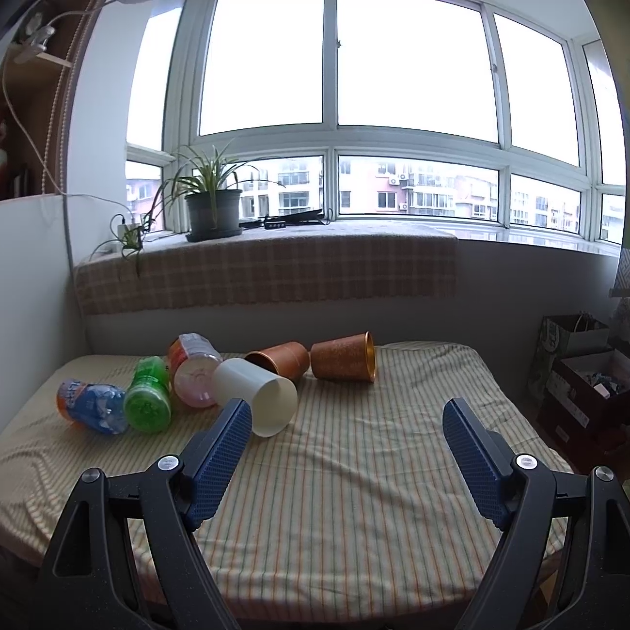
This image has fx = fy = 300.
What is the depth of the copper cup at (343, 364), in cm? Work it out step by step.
Actual size ≈ 5.9 cm
Edges: (340, 339), (345, 380)
Size in the image = sqrt((345 - 340)^2 + (380 - 339)^2) = 41 px
Depth = focal length * actual size / size in the image = 300 * 5.9 / 41 = 43.2 cm
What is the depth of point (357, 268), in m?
0.59
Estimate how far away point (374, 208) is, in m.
1.31
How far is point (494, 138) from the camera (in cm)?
120.7
